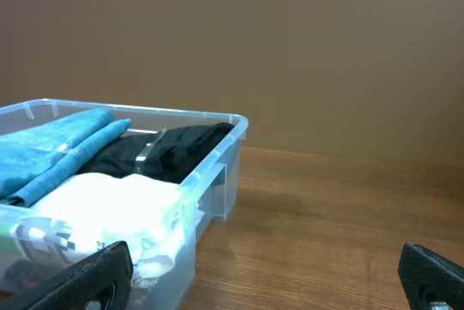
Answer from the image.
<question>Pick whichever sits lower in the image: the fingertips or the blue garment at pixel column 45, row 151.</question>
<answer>the fingertips</answer>
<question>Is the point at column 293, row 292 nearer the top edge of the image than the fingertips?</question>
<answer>no</answer>
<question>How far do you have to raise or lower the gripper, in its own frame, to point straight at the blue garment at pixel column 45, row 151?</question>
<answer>down: 68 mm</answer>
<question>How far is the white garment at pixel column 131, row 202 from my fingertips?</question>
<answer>251 mm</answer>
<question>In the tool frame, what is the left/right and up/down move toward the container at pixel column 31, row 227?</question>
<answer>left: 199 mm / down: 78 mm</answer>
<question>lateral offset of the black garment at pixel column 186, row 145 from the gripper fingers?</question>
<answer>left: 111 mm</answer>
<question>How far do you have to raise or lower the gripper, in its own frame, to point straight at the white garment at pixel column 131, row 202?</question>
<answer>down: 99 mm</answer>
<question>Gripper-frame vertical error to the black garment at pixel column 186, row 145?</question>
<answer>down: 65 mm</answer>
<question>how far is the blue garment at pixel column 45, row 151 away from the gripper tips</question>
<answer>377 mm</answer>
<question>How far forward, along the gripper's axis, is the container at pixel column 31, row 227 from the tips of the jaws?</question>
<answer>108 mm</answer>
